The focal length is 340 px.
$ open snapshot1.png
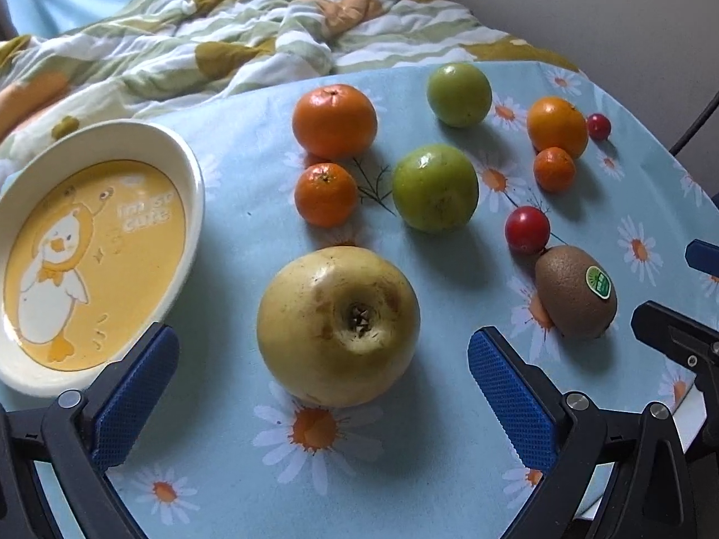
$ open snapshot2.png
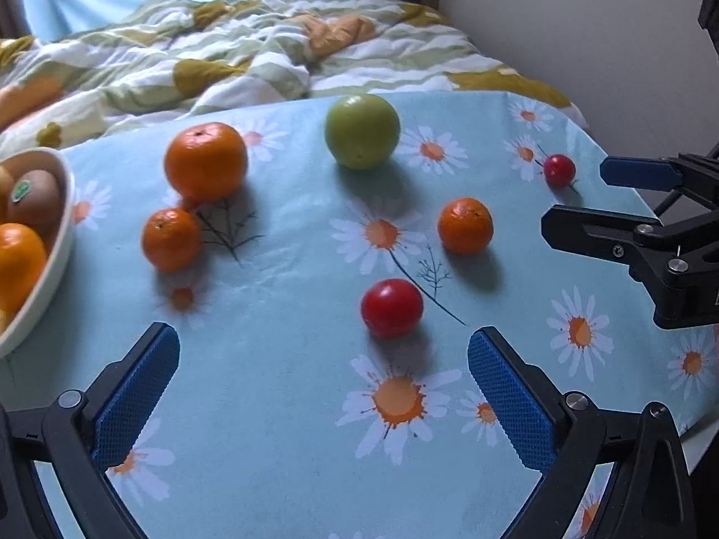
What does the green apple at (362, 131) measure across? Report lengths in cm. 5.3 centimeters.
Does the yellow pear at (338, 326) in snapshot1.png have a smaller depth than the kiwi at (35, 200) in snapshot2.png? Yes.
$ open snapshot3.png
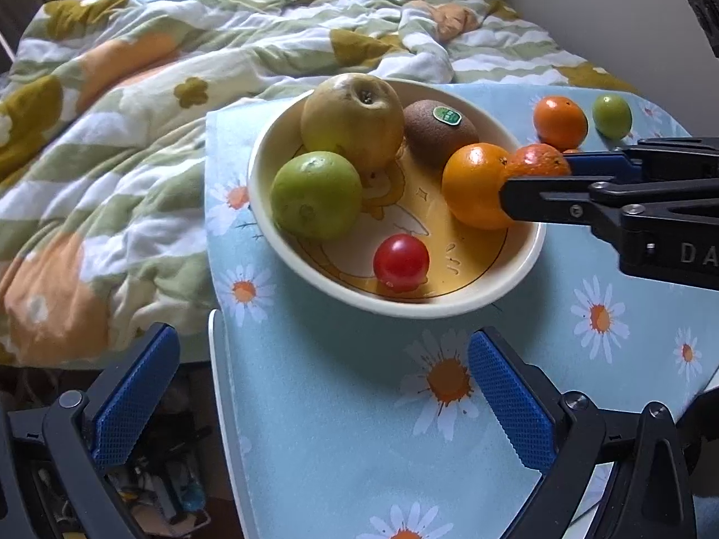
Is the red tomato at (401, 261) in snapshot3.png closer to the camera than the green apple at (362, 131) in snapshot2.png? Yes.
